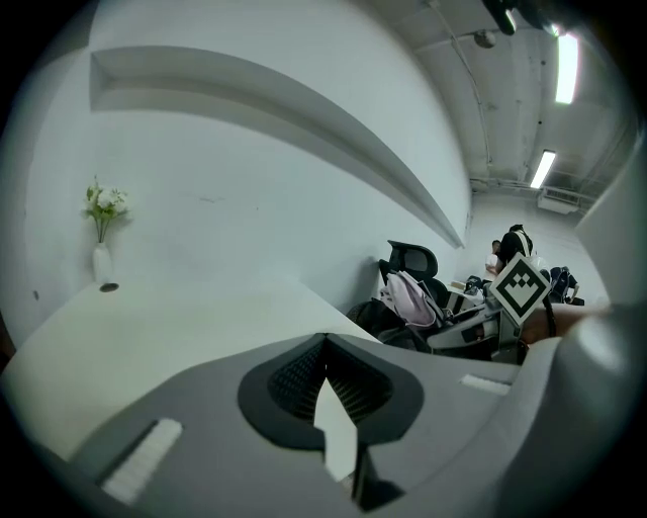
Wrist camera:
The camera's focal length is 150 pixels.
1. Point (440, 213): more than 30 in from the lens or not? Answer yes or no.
yes
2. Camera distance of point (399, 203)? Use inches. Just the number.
40.2
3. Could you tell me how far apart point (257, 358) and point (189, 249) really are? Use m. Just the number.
0.538
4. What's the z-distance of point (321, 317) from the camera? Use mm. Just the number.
424
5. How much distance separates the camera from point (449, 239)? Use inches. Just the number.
86.6
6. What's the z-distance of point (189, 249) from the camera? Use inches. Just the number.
16.1
